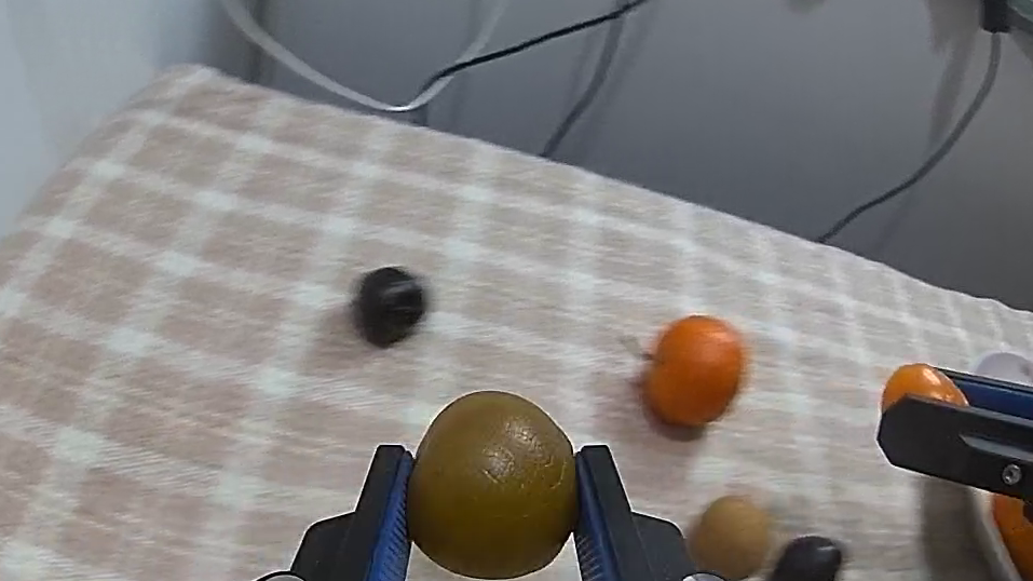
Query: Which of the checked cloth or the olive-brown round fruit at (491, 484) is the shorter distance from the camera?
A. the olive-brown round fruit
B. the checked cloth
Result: A. the olive-brown round fruit
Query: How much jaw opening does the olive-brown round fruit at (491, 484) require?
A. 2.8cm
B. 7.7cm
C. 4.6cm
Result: A. 2.8cm
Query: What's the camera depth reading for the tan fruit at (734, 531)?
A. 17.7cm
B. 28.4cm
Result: A. 17.7cm
